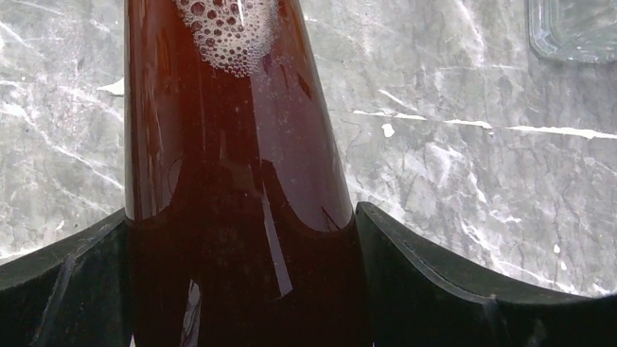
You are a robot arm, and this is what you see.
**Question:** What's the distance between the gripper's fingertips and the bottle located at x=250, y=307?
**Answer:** That's about 5.3cm.

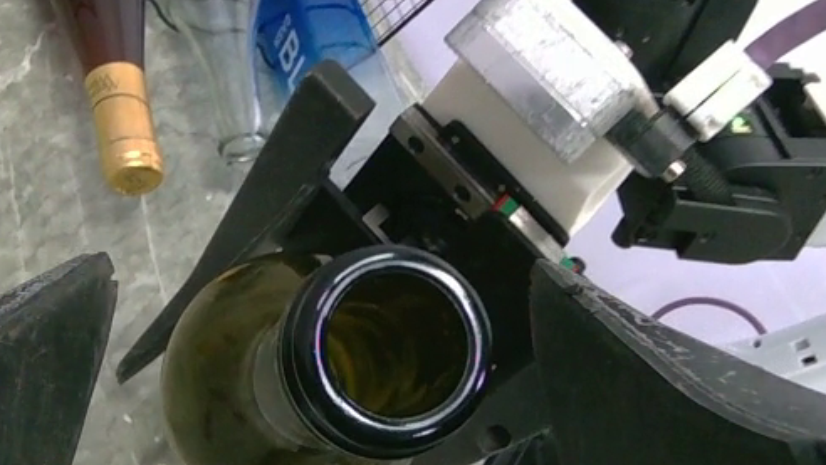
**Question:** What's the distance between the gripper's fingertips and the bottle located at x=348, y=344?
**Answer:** That's about 4.4cm.

